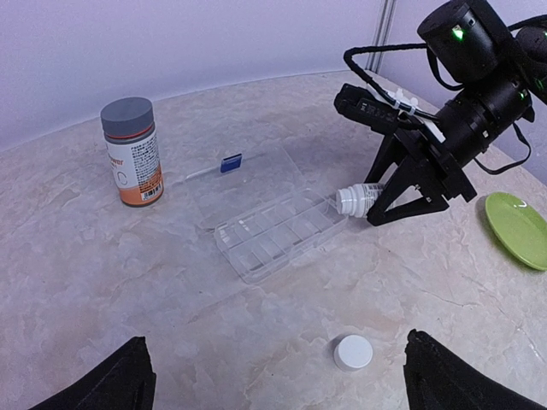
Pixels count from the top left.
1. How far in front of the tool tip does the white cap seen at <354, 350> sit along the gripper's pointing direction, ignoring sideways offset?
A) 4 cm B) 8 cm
B) 8 cm
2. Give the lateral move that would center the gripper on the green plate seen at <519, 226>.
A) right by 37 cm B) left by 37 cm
A) right by 37 cm
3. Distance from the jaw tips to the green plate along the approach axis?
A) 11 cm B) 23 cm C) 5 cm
B) 23 cm
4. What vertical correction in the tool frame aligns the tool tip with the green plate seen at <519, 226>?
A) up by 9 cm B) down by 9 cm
B) down by 9 cm
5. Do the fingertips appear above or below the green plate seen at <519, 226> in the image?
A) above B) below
B) below
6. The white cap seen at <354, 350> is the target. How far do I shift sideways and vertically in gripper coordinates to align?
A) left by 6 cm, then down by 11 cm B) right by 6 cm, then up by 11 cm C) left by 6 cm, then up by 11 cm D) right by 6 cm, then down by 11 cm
D) right by 6 cm, then down by 11 cm
